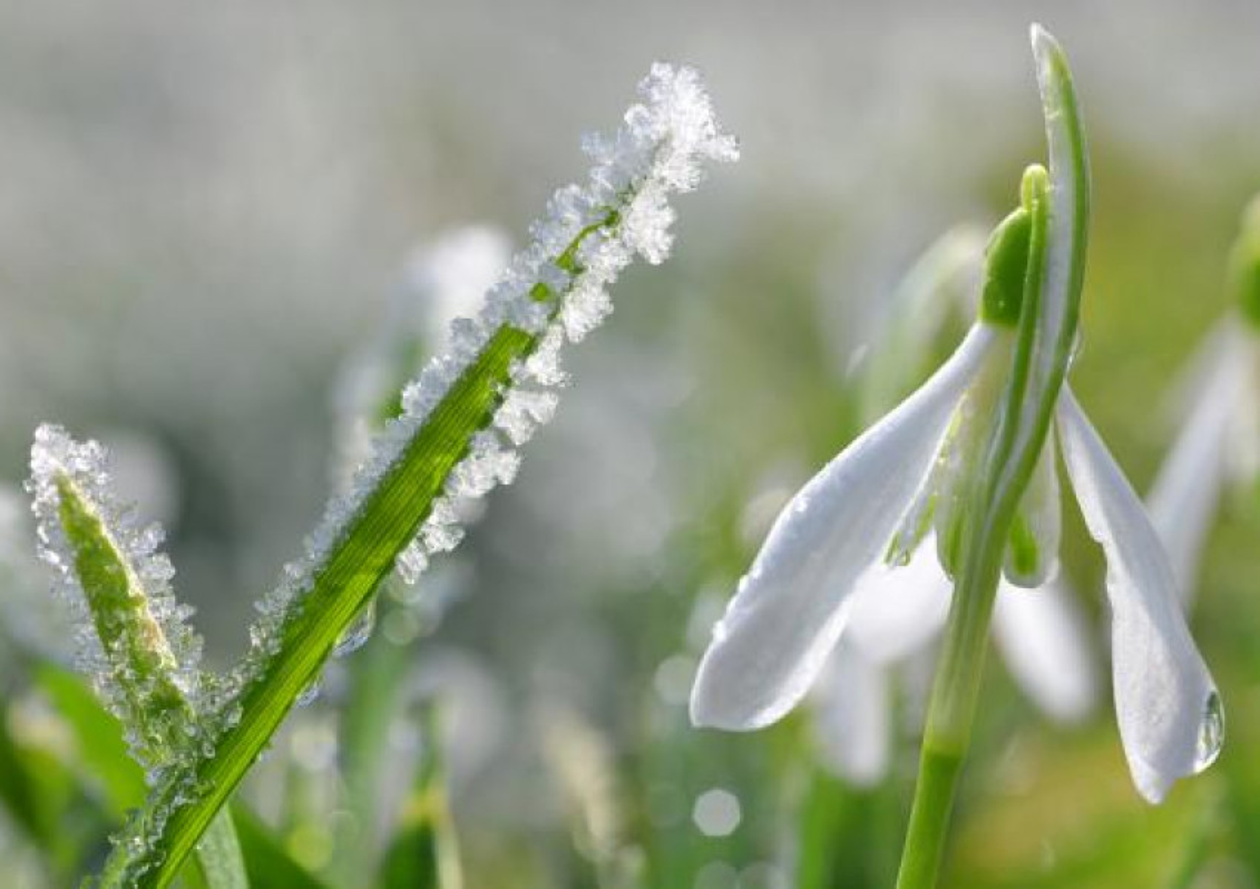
In the real world, how long is the drooping white petal at (1143, 624)?
a: 2.2 centimetres
b: 10.3 centimetres
c: 4.8 centimetres
d: 1.0 centimetres
Answer: a
Looking at this photo, what's the depth of the drooping white petal at (1143, 624)?
a: 16.7 centimetres
b: 30.1 centimetres
Answer: a
